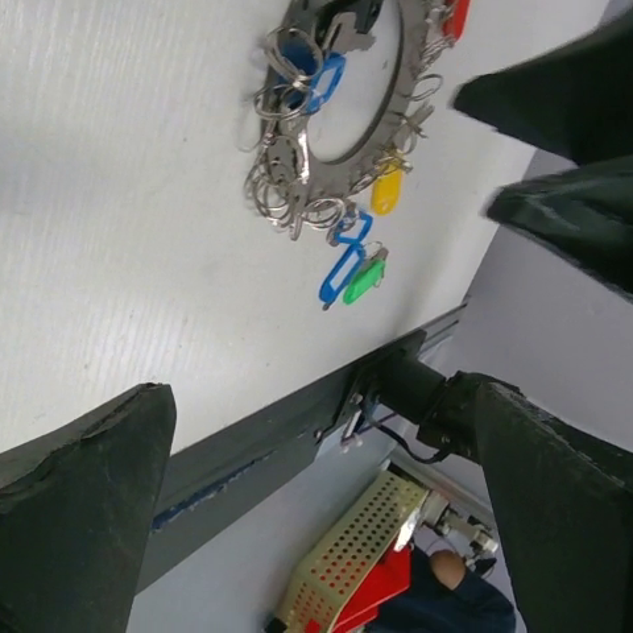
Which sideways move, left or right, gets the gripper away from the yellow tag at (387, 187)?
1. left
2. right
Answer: 1
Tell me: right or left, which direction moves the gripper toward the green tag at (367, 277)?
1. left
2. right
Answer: 2
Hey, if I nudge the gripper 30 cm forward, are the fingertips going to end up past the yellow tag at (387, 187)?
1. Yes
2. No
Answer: 1
